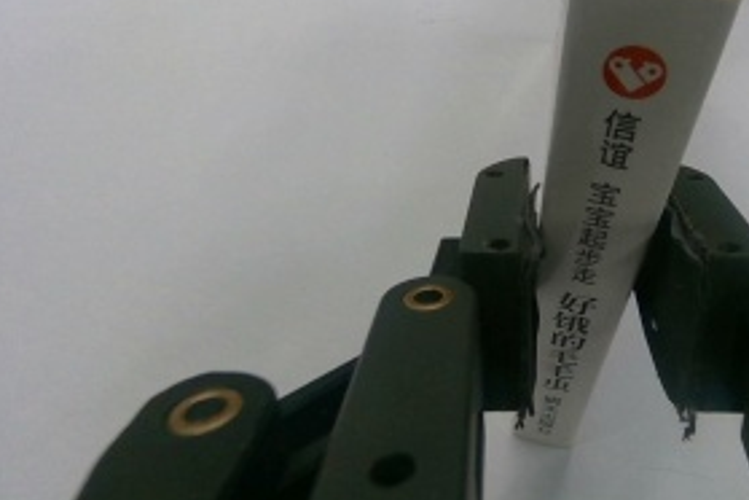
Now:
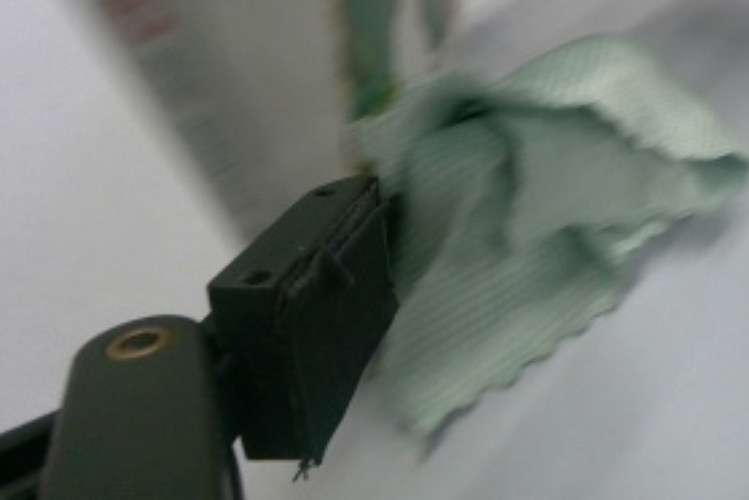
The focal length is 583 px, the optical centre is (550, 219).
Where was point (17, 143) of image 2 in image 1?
[175, 169]
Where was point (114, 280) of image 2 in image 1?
[288, 324]
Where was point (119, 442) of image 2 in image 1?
on the gripper
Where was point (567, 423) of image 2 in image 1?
out of view
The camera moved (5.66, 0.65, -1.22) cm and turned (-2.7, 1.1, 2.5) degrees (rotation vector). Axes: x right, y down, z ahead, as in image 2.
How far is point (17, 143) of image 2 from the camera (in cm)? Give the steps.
In image 1: (175, 169)
Lens distortion: small
Without the rotation = (175, 169) rotated by (2.7, -1.1, -2.5) degrees = (155, 157)
Disparity in x = 155 - 17 = 138 px
Pixels from centre = 155 - 550 = -395 px
Depth = (focal length * move right - pixels from centre * move ahead) / disparity = (583 * 5.66 - (-395) * (-1.22)) / 138 = (3299.78 - 481.9) / 138 = 2817.88 / 138 = 20.4 cm
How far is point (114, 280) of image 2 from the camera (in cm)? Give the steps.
In image 1: (288, 324)
Lens distortion: small
Without the rotation = (288, 324) rotated by (2.7, -1.1, -2.5) degrees = (281, 308)
Disparity in x = 281 - 114 = 167 px
Pixels from centre = 281 - 550 = -269 px
Depth = (focal length * move right - pixels from centre * move ahead) / disparity = (583 * 5.66 - (-269) * (-1.22)) / 167 = (3299.78 - 328.18) / 167 = 2971.6 / 167 = 17.8 cm
